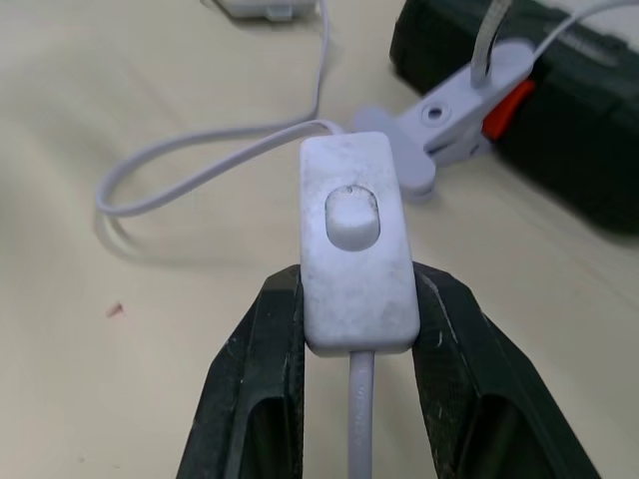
Locate a switch with one point. Format: JSON
Answer:
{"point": [356, 240]}
Looking at this photo, what's the depth of point column 628, row 219 in millimeters? A rough figure will do. Format: JSON
Answer:
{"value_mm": 239}
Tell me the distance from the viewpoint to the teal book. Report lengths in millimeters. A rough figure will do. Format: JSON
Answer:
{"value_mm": null}
does point column 529, row 377 sit further than 100mm away from the lens
Format: JSON
Answer:
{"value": false}
